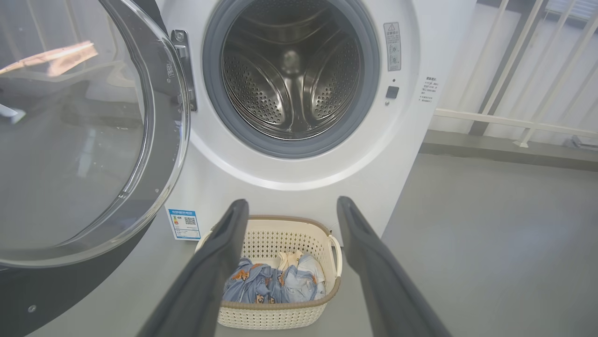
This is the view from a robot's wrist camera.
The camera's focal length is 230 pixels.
**Question:** The surface at [440, 87] closer than the surface at [350, 176]? Write 1 for yes and 0 for no.
**Answer:** 1

**Question:** The surface at [251, 33] closer than the surface at [351, 281]? Write 1 for yes and 0 for no.
**Answer:** 1

**Question:** The surface at [222, 47] closer than the surface at [456, 135]? Write 1 for yes and 0 for no.
**Answer:** 1

**Question:** Give me the direct distance from the surface at [351, 281] to the surface at [456, 135]. I need it in mm.
**Answer:** roughly 1309 mm

